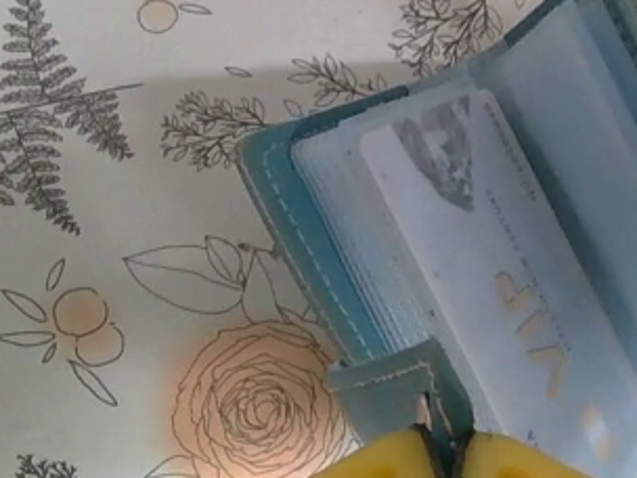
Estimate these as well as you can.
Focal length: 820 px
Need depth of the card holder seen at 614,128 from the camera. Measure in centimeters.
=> 13.1 cm.
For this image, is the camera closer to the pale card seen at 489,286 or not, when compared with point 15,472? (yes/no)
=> Yes.
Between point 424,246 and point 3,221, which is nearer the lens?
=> Point 424,246.
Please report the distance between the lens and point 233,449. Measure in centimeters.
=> 18.3 cm.
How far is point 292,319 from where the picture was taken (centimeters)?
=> 18.7 cm.
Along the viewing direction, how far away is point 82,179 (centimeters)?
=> 18.2 cm.
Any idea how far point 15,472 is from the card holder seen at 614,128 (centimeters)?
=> 13.5 cm.
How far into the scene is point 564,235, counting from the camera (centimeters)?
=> 15.5 cm.
